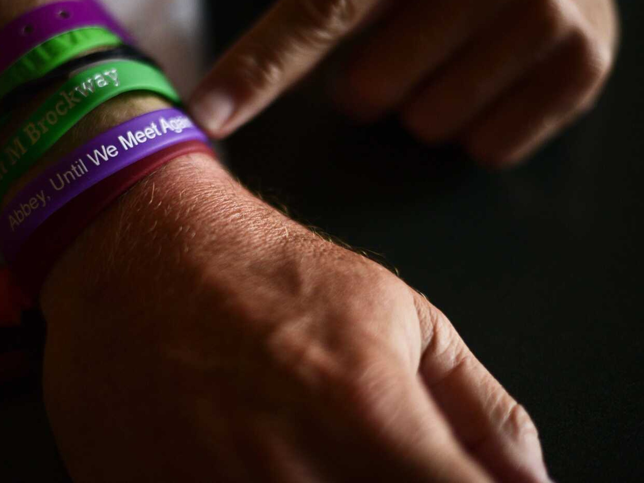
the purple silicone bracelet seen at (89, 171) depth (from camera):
22cm
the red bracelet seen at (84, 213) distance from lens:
22cm
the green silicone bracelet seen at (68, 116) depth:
23cm
